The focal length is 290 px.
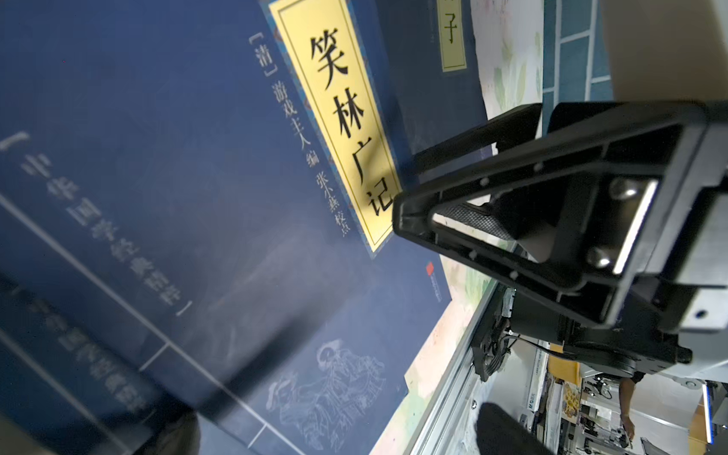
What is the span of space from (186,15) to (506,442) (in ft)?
0.464

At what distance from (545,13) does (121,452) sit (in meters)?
0.623

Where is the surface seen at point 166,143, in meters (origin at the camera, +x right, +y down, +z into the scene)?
(-0.053, -0.021, 0.074)

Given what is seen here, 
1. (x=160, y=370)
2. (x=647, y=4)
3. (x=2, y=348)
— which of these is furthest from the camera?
(x=647, y=4)

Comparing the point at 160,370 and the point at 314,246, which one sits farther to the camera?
the point at 314,246

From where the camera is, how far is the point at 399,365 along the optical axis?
0.564 ft

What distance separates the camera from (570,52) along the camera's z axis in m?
0.483

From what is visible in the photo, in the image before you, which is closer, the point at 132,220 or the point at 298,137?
the point at 132,220

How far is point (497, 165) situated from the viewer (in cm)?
10.0

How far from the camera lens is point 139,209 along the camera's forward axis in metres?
0.071

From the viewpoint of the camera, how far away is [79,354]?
6.6 centimetres

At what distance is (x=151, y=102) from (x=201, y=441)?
0.097 metres

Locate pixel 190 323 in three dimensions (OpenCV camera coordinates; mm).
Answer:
(-52, 27, 81)

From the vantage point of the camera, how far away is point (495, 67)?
29.7 centimetres

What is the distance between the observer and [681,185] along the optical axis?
8.6cm

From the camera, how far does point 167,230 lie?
0.248ft

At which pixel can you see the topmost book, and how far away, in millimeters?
(212, 157), 83 millimeters

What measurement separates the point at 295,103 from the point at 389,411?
0.545ft
